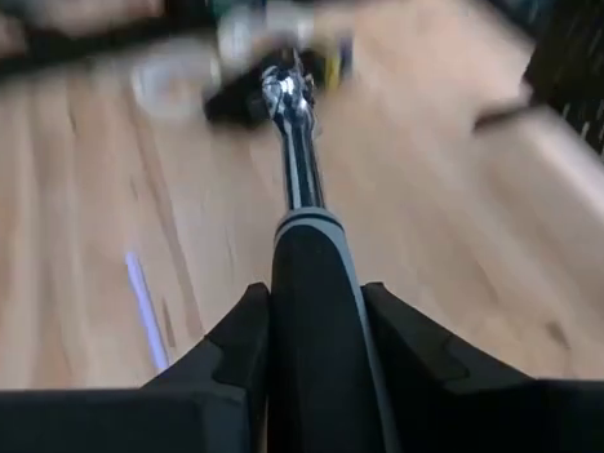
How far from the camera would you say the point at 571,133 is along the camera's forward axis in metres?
0.404

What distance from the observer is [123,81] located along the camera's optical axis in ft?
1.607

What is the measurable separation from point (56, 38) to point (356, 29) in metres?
0.370

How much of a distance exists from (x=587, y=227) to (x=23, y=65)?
629mm

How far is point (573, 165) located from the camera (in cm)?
40.3

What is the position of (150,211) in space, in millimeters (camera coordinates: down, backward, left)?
(-14, -381, 141)

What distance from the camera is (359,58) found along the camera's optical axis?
1.648ft

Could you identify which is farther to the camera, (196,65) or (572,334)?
(196,65)

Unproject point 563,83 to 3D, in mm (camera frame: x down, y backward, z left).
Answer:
(-132, -395, -239)

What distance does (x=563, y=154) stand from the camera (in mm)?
412

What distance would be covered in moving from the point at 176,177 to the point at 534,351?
0.336 m

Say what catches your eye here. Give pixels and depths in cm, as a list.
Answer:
- black handle [311,306]: 8.9 cm

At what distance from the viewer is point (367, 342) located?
8.4 cm

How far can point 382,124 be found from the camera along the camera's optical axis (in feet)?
1.441

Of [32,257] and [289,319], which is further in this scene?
[32,257]

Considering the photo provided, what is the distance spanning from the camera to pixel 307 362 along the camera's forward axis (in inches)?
3.13

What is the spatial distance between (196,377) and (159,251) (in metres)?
0.318

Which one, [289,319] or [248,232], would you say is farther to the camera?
[248,232]
